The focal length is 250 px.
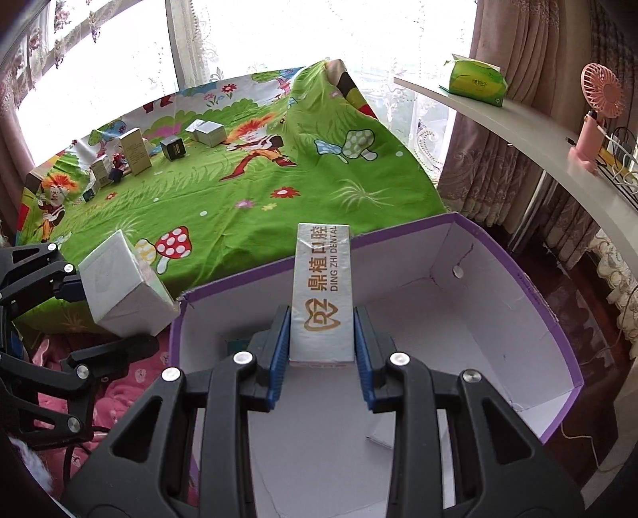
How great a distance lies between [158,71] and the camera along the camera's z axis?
48.1 cm

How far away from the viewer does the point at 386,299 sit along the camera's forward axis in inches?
11.90

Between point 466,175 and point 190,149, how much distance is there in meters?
0.94

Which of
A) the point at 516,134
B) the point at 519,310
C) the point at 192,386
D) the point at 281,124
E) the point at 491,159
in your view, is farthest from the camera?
the point at 491,159

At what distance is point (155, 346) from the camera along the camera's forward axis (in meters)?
0.10

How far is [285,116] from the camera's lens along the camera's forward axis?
42.1cm

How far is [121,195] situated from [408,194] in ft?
1.66

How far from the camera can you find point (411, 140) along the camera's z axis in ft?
2.63

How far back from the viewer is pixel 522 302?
6.74 inches

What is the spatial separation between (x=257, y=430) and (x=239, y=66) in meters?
0.82

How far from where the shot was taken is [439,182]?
0.88 meters

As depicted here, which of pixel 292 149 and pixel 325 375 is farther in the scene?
pixel 292 149

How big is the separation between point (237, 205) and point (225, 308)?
13.0 cm

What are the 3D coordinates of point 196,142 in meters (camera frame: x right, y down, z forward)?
(-0.301, -0.253, 0.491)

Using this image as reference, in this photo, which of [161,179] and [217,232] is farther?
[161,179]

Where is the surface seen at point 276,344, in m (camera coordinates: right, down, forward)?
(-0.018, 0.037, 0.089)

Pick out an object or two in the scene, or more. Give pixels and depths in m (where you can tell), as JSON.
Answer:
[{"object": "white shelf", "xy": [518, 132], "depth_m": 0.241}, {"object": "green cartoon cloth", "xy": [239, 191], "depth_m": 0.310}, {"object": "purple box", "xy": [518, 318], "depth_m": 0.175}, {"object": "tissue pack", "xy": [478, 81], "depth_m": 0.332}, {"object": "pink fan", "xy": [594, 119]}]

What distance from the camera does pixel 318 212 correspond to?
268mm
